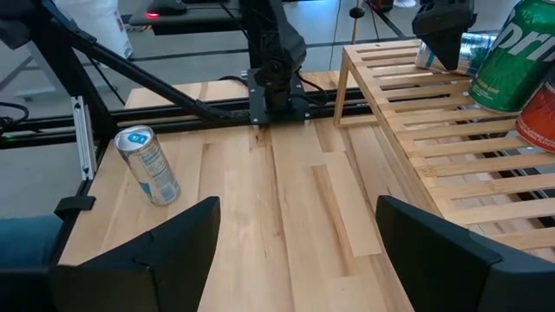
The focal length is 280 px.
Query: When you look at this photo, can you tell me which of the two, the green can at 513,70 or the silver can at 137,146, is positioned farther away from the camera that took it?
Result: The silver can
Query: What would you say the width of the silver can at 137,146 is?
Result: 4.9 centimeters
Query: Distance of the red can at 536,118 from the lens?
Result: 28.5 centimeters
